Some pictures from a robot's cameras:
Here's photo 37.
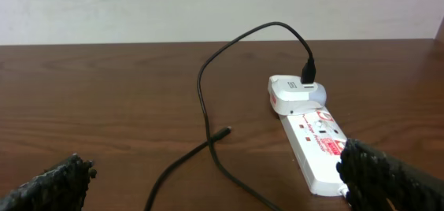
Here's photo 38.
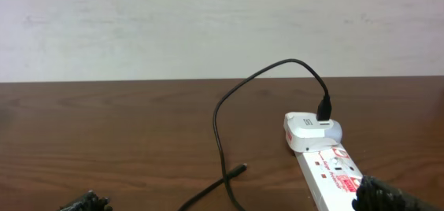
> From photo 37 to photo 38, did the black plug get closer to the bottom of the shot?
yes
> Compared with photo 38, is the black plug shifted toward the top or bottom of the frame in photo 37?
top
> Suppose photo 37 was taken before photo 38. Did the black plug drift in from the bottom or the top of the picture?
the top
